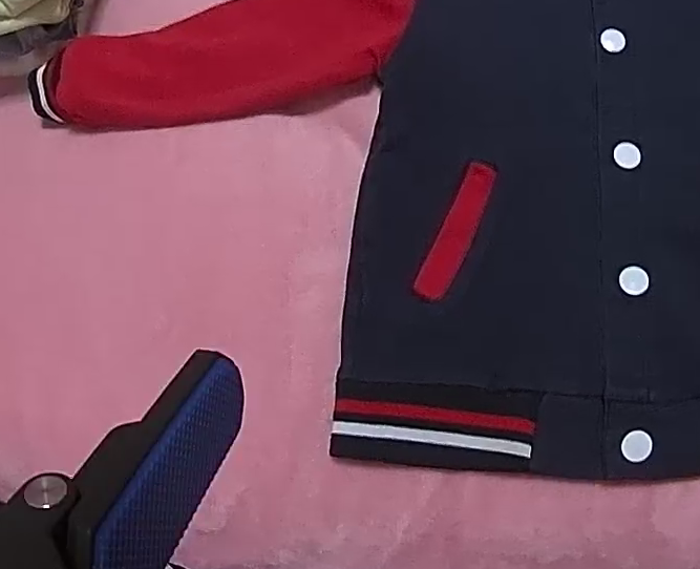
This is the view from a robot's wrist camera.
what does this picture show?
a dark varsity-style jacket with a red sleeve and white buttons is laid out on a soft pink surface, with a black and blue gripper finger at the lower left.
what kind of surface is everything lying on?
it's a soft, fuzzy-looking pink fabric.
depth from camera for the jacket seen at x=605, y=175
42 cm.
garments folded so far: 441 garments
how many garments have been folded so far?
441 garments have been folded so far.
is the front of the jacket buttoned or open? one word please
buttoned
